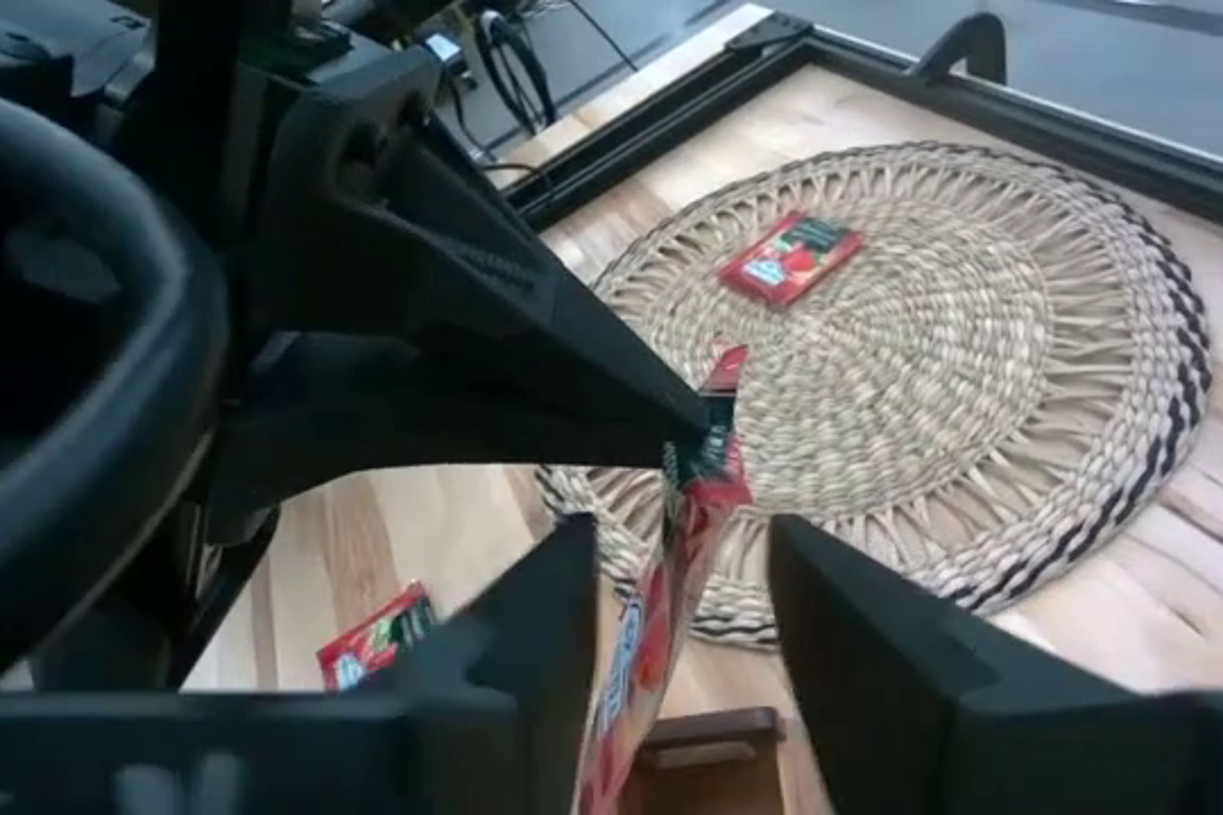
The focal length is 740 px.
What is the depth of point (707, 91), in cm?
63.1
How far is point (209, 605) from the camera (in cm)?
14.7
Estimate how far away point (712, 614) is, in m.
0.345
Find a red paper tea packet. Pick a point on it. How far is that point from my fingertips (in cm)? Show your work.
Where the fingertips would meet: at (680, 540), depth ≈ 10.9 cm
Red paper tea packet: at (805, 247), depth ≈ 47.2 cm
Forward = object depth - fingertip depth = 47.2 - 10.9 = 36.3 cm
Right of the fingertips ≈ 11.5 cm
Down from the fingertips ≈ -12.6 cm
Distance = sqrt(forward^2 + right^2 + down^2) = sqrt(36.3^2 + 11.5^2 + (-12.6)^2) = 40.1 cm
